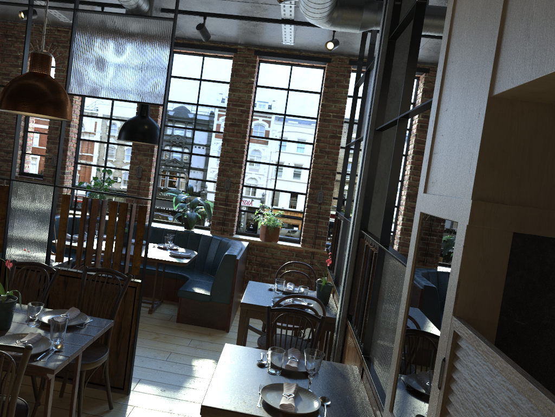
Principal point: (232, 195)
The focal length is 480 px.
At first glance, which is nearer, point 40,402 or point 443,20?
point 40,402

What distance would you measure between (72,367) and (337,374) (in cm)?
153

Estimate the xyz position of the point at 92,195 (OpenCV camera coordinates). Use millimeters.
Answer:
(-1924, -13, 6600)

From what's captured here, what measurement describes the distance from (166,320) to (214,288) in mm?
649

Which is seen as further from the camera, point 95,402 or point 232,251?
point 232,251

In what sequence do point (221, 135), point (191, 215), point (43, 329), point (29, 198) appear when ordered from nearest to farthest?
point (43, 329) → point (29, 198) → point (191, 215) → point (221, 135)

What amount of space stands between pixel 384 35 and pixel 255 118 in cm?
348

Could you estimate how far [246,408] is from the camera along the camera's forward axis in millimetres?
2009

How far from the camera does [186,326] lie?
5.06m

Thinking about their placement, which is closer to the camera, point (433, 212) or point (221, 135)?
point (433, 212)

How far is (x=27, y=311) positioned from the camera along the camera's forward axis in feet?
9.20

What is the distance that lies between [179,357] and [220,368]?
199cm

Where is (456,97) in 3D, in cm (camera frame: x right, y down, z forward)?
(74, -33, 158)

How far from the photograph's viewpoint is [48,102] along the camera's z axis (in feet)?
7.65

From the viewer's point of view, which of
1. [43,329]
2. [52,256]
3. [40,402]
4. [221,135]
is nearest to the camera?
[43,329]

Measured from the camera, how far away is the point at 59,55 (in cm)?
652

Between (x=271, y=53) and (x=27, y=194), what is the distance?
3812 millimetres

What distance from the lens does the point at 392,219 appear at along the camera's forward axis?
97.3 inches

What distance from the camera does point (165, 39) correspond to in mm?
3329

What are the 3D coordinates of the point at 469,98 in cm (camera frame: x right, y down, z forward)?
(72, -30, 146)

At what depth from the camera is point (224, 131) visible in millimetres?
6305

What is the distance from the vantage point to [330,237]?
648 cm

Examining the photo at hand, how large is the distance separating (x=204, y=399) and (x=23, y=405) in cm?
95
